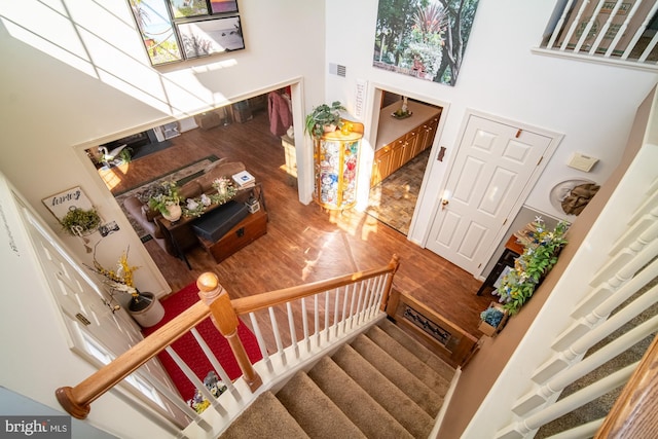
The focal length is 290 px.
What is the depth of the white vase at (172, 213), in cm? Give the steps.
Edges: (161, 213), (182, 213)
Physical span ≈ 28.4 cm
Apparent span = 182 - 161 = 21 px
Distance from the camera = focal length · physical span / apparent span = 290 · 28.4 / 21 = 392.2 cm
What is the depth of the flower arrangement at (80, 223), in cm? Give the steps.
Edges: (60, 221), (101, 221)
Physical span ≈ 38.2 cm
Apparent span = 101 - 60 = 41 px
Distance from the camera = focal length · physical span / apparent span = 290 · 38.2 / 41 = 270.2 cm
